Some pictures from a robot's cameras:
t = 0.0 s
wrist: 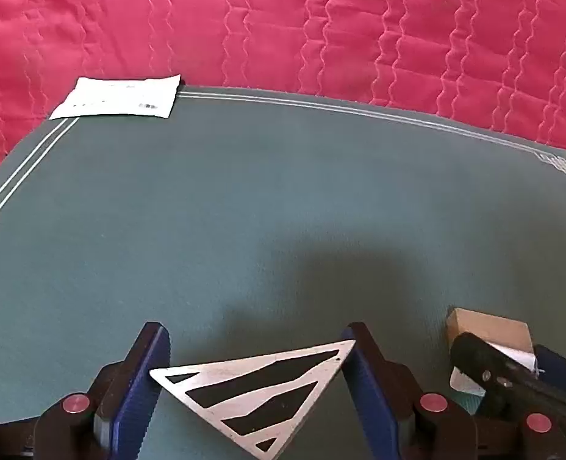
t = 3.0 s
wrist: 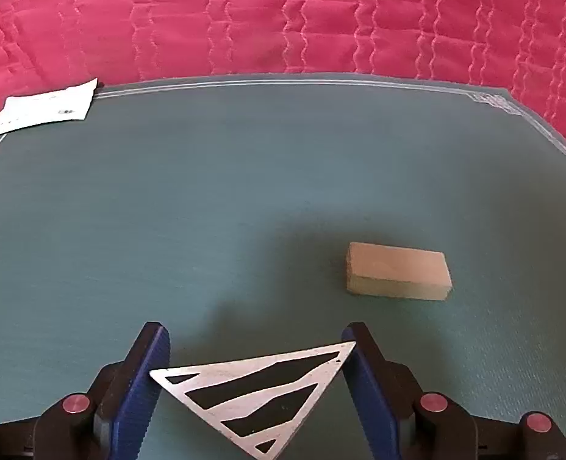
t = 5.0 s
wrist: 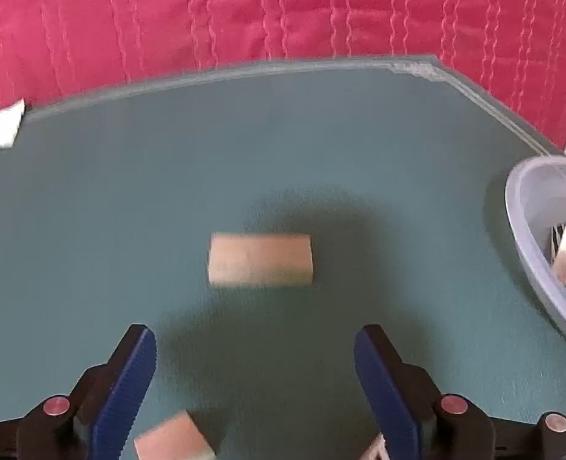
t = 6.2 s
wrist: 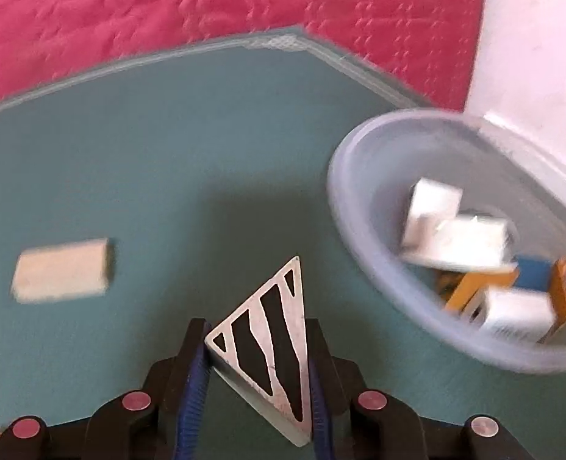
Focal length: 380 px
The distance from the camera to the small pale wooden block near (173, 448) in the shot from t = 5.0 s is 5.4 inches.
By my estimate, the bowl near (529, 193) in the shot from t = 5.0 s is 9.9 inches from the camera.
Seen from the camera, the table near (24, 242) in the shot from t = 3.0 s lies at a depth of 8.7 inches.
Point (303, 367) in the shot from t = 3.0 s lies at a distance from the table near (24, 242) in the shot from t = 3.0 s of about 9.0 inches.
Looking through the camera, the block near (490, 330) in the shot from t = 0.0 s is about 7.9 inches away.
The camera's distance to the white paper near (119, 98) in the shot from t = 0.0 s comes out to 15.8 inches.
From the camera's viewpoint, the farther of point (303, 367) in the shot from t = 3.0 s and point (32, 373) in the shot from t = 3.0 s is point (32, 373) in the shot from t = 3.0 s.
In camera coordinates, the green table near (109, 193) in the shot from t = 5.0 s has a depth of 11.3 inches.
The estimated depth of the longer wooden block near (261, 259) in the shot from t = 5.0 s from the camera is 8.5 inches.
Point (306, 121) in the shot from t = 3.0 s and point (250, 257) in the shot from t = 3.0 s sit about 7.7 inches from each other.
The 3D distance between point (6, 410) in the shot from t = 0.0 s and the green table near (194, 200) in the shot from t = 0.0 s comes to 7.9 inches.
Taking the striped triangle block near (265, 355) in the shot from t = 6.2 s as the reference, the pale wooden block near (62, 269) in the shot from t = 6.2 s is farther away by 3.4 inches.
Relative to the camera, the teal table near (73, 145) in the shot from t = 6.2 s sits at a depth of 11.7 inches.
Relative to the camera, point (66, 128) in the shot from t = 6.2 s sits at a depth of 12.6 inches.
